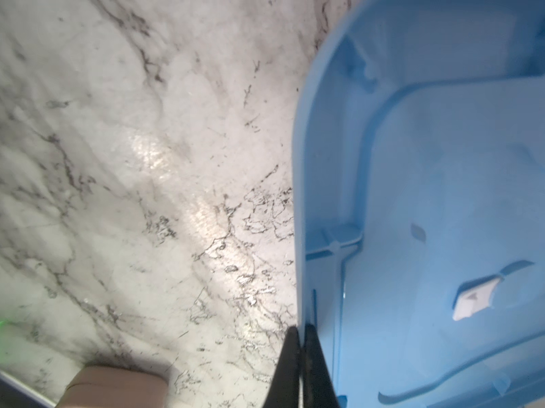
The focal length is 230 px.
**How far does the surface at [56, 48] lie from the point of view of this shot, in millimeters?**
Roughly 123 mm from the viewpoint.

**Which is at less depth: the surface at [491, 154] or the surface at [58, 22]?**
The surface at [491, 154] sits closer.

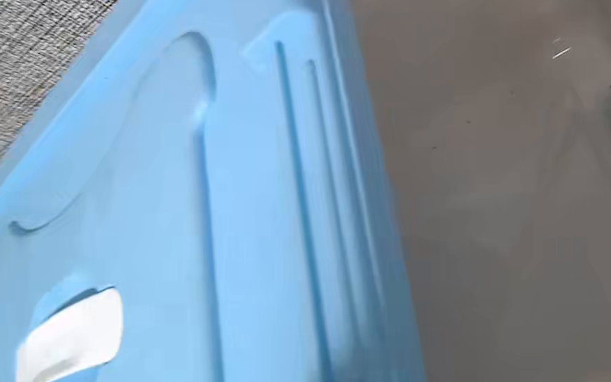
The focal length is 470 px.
**How far does the surface at [125, 260] lie from the point of view of this shot, in millimeters?**
Roughly 178 mm from the viewpoint.

**Which is at less depth: the surface at [109, 77] or the surface at [365, 97]?**
The surface at [365, 97] sits closer.

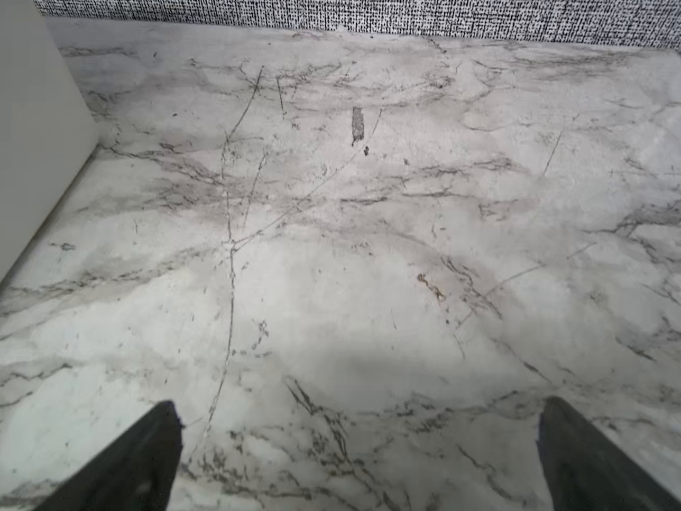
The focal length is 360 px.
**How far does the surface at [448, 25] lie from the point of view of this shot, in millimeters?**
Roughly 373 mm from the viewpoint.

**Which is at less depth: the surface at [222, 281] or the surface at [134, 143]?**
The surface at [222, 281] sits closer.

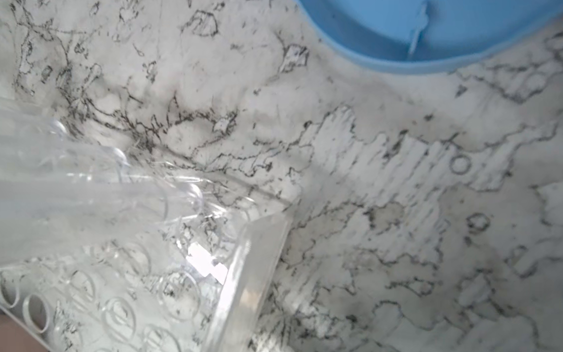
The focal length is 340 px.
**How far does the surface at [427, 278] lie from the point of view of this shot, in millimeters?**
Roughly 107 mm from the viewpoint.

